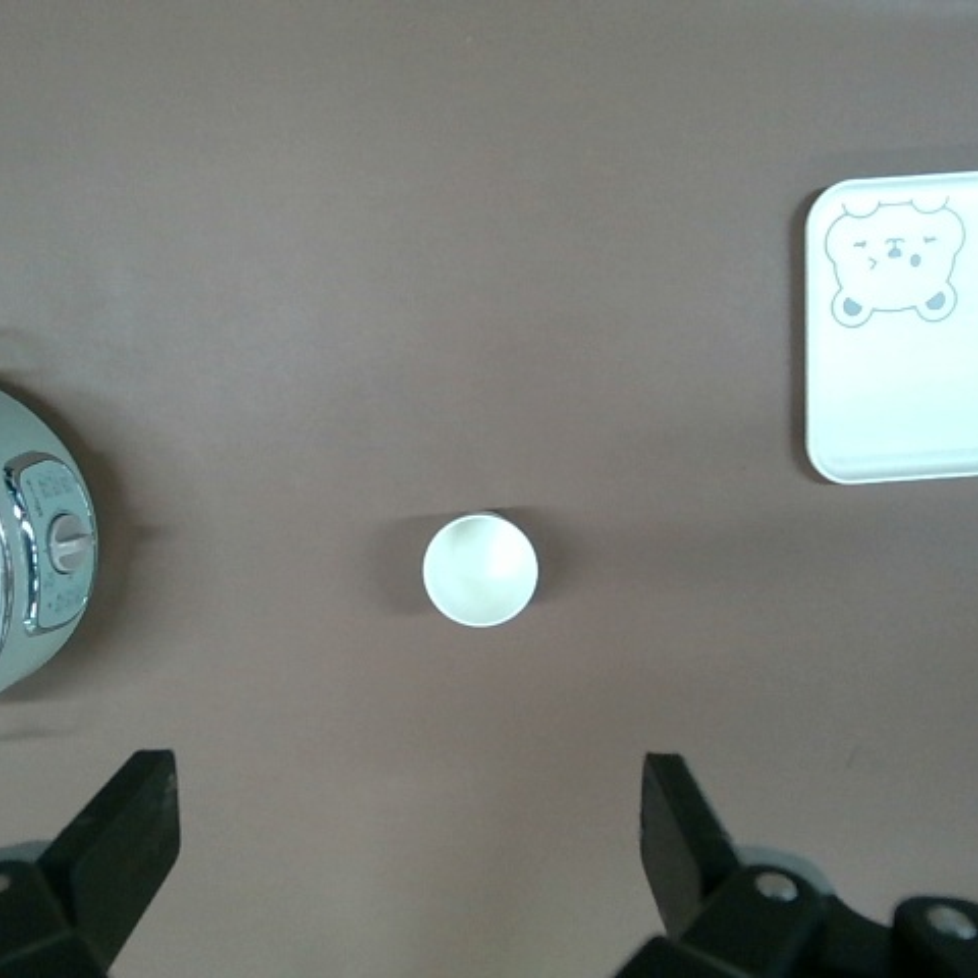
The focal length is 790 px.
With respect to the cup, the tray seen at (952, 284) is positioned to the right in the frame.
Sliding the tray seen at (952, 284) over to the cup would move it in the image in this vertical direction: down.
